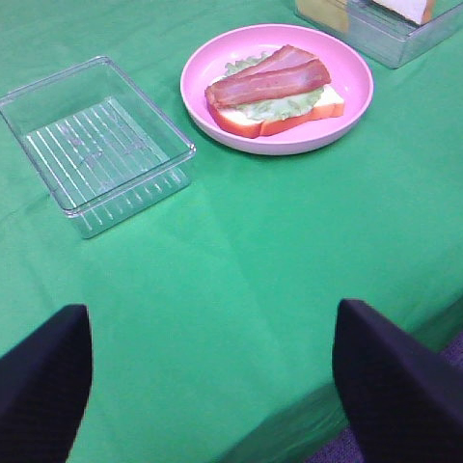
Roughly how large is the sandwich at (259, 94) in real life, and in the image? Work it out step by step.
Real size ~ 13.6 cm
Edges: (208, 109), (329, 76)
Apparent size = sqrt((329 - 208)**2 + (109 - 76)**2) = 125 px
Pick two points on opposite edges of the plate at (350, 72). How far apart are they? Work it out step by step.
Real size ~ 20.7 cm
Edges: (180, 89), (372, 89)
Apparent size = 372 - 180 = 192 px
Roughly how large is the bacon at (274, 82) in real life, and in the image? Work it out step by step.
Real size ~ 13.6 cm
Edges: (205, 96), (327, 72)
Apparent size = sqrt((327 - 205)**2 + (96 - 72)**2) = 124 px
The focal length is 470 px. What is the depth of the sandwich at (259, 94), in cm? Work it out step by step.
Distance from the camera = focal length * real size / apparent size = 470 * 13.6 / 125 = 51.1 cm
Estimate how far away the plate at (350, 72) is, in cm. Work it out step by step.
Distance from the camera = focal length * real size / apparent size = 470 * 20.7 / 192 = 50.7 cm
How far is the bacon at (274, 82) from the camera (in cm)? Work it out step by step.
Distance from the camera = focal length * real size / apparent size = 470 * 13.6 / 124 = 51.5 cm
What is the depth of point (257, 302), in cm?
39.5
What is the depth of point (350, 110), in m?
0.52
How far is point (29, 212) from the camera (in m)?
0.47
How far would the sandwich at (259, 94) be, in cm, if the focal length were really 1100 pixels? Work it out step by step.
Distance from the camera = focal length * real size / apparent size = 1100 * 13.6 / 125 = 119.7 cm
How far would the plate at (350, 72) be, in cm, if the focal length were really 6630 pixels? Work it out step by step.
Distance from the camera = focal length * real size / apparent size = 6630 * 20.7 / 192 = 714.8 cm
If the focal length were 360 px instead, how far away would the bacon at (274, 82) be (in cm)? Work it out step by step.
Distance from the camera = focal length * real size / apparent size = 360 * 13.6 / 124 = 39.5 cm
